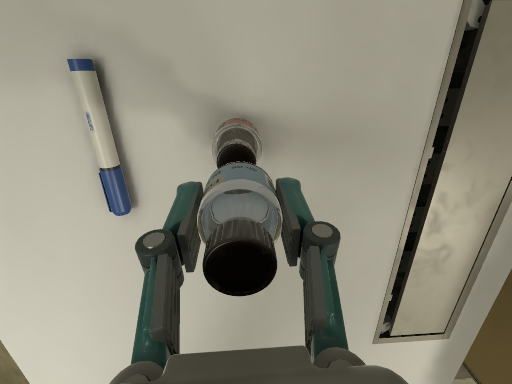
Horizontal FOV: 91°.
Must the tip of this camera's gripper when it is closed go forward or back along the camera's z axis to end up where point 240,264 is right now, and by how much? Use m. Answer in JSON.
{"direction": "back", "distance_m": 0.045}

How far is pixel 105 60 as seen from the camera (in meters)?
0.203

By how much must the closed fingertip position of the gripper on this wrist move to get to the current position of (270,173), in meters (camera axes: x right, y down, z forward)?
(0.023, -0.029, 0.116)

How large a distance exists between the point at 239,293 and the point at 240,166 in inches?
2.57

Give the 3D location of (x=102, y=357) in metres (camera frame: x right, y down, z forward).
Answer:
(-0.217, 0.234, 0.353)

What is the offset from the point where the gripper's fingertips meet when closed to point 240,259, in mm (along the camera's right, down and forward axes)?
(3, 14, -46)

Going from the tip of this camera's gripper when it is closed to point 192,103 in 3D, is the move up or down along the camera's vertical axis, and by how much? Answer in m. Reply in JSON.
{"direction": "up", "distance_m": 0.088}

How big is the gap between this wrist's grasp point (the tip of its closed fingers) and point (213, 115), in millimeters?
123

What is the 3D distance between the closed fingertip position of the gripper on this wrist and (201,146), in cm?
12.2

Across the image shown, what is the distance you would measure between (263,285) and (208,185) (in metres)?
0.059

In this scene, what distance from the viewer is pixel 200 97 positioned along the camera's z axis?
21.8 cm

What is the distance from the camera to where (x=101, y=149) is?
215 millimetres

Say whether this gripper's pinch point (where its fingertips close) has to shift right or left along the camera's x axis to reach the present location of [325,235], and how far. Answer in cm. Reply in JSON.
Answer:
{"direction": "right", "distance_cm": 3.6}

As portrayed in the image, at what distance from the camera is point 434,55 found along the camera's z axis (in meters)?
0.214

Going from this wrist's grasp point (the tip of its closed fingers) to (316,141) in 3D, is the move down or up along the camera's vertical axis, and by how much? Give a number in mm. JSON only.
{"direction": "up", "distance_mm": 59}

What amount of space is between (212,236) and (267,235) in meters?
0.021

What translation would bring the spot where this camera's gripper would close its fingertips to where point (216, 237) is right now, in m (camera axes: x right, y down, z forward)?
(-0.006, 0.006, -0.044)

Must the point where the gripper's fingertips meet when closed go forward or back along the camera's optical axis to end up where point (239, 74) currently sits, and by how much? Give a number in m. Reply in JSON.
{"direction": "forward", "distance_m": 0.076}

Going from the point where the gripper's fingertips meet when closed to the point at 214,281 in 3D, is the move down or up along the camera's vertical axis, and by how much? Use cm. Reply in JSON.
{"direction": "down", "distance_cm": 2.3}

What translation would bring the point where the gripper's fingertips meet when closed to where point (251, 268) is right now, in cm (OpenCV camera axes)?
(0.7, 1.7, -4.4)
